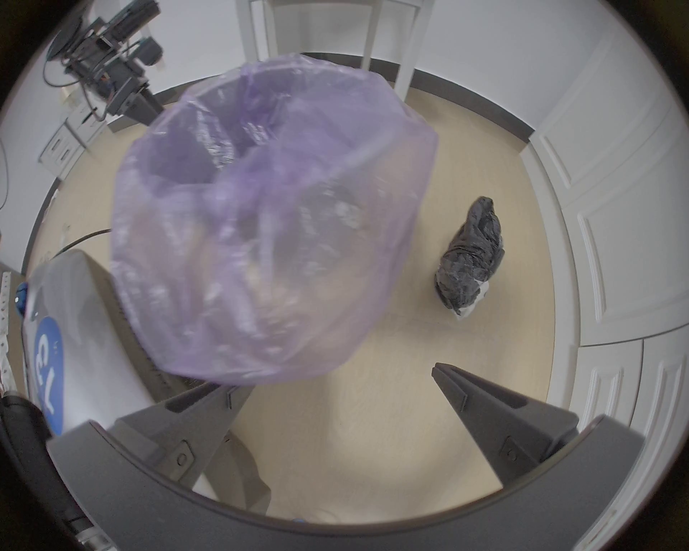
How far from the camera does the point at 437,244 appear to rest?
35.4 centimetres

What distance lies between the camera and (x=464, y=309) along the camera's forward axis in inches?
10.47

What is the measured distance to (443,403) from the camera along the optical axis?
268 mm

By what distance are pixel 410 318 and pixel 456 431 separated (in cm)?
24.7

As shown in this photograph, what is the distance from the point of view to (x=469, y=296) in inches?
9.17

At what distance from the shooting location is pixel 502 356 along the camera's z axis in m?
0.30

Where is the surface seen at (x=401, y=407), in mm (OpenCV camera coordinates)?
(95, 220, 264)

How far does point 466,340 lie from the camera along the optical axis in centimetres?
30.3

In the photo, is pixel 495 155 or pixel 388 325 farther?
pixel 495 155

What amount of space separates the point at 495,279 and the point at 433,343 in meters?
0.21

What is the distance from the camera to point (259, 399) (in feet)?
0.83

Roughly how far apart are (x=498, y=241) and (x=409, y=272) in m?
0.17

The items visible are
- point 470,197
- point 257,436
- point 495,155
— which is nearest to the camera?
point 257,436

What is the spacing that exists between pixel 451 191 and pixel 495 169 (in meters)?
0.28

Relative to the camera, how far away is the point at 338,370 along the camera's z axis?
0.905ft

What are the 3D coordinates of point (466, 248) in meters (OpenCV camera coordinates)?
(0.161, -0.036, 0.216)

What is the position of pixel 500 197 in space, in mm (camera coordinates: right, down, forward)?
(457, -227, 419)

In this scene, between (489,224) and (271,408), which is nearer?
(489,224)

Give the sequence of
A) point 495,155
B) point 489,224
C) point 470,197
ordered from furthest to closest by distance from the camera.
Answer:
point 495,155
point 470,197
point 489,224

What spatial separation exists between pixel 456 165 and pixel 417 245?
0.33m

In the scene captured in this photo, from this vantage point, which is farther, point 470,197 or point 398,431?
point 470,197

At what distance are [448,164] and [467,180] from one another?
2.74 inches

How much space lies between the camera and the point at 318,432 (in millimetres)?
245
